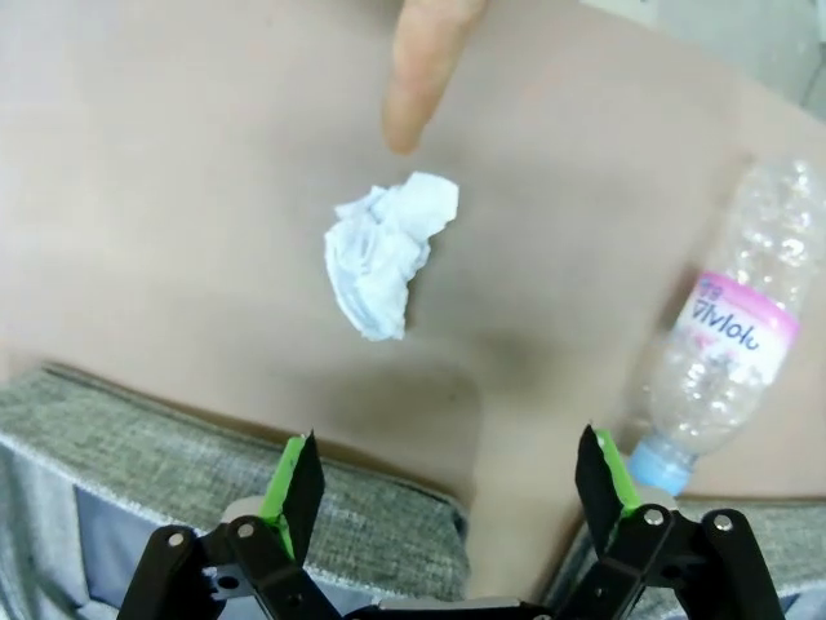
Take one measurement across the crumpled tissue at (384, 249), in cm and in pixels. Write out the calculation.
Real size ≈ 4.0 cm
Edge pixels: (331, 226), (423, 266)
Apparent size = √((423 - 331)² + (266 - 226)²) = 100 px
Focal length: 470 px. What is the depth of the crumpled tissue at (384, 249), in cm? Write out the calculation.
Depth = focal length × real size / apparent size = 470 × 4.0 / 100 = 18.8 cm
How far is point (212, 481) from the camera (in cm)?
18.2
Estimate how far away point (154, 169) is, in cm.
20.8
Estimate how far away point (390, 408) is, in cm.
22.4
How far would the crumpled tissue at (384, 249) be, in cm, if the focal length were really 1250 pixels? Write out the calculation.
Depth = focal length × real size / apparent size = 1250 × 4.0 / 100 = 50.0 cm
